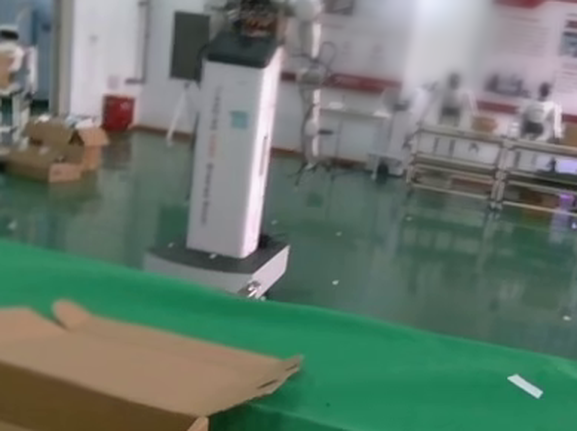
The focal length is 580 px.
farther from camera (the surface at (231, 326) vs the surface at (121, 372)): The surface at (231, 326)
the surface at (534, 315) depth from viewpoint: 3.16 m
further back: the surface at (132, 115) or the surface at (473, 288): The surface at (132, 115)
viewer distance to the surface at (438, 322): 2.92 m
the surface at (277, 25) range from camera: 2.58 m
